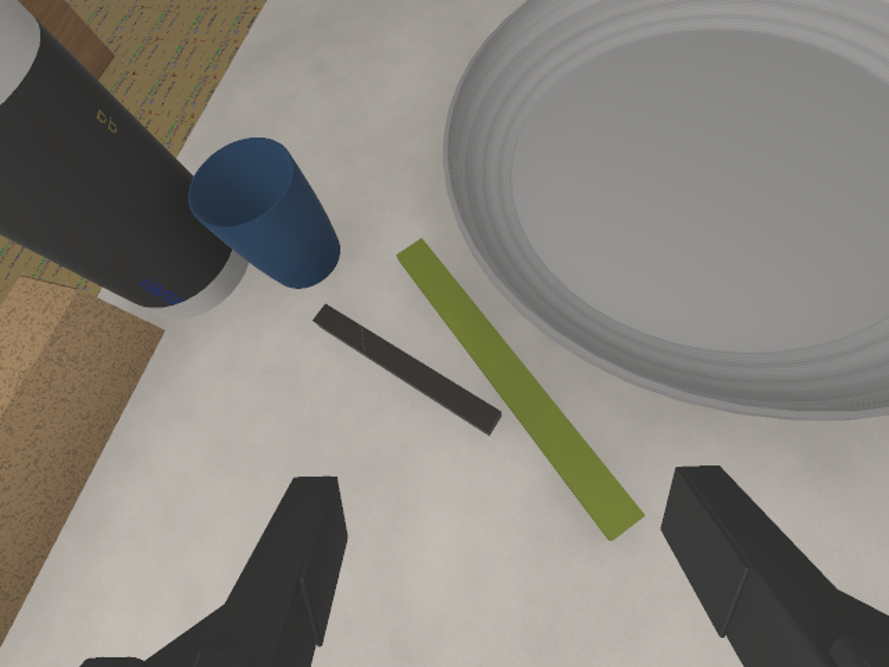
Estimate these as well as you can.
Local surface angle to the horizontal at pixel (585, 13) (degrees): 40
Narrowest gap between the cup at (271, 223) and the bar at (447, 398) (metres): 0.02
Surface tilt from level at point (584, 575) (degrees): 0
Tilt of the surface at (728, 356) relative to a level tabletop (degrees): 21
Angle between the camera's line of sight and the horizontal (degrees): 67
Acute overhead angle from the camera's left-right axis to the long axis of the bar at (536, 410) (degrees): 56
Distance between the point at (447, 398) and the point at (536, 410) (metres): 0.04
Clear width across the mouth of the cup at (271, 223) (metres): 0.05
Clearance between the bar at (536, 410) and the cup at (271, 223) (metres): 0.03
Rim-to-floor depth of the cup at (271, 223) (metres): 0.06
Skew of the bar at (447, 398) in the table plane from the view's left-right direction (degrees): 34
